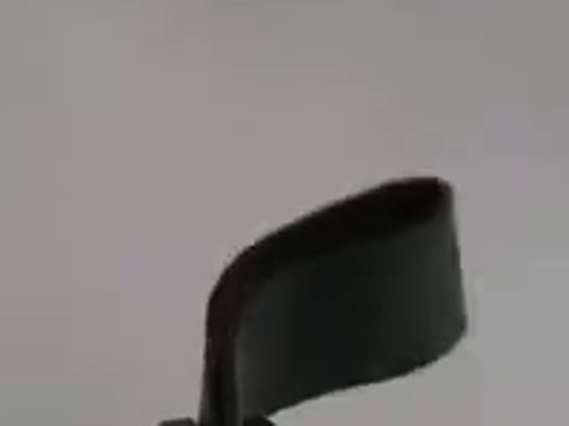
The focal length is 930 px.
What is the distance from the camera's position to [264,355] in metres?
0.108

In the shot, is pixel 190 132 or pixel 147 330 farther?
pixel 190 132

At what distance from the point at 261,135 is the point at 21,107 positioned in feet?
0.200

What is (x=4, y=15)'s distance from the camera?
0.781 feet

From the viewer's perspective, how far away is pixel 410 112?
26.6 centimetres

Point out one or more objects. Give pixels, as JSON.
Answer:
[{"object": "black rubber band", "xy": [353, 301]}]

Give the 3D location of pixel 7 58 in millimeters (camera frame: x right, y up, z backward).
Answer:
(-69, 39, -230)

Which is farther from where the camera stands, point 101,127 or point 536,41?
point 536,41

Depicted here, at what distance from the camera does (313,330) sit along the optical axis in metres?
0.110

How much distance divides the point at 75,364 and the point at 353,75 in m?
0.121

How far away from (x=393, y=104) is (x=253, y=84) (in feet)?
0.130

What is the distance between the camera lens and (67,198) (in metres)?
0.212

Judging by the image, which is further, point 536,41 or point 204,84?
point 536,41

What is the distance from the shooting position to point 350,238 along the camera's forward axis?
0.345 feet

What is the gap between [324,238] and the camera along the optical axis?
0.345ft

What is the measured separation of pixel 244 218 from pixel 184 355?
4.1 centimetres

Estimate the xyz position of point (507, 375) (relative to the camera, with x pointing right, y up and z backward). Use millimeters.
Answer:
(51, -38, -225)

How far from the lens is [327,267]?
0.106m
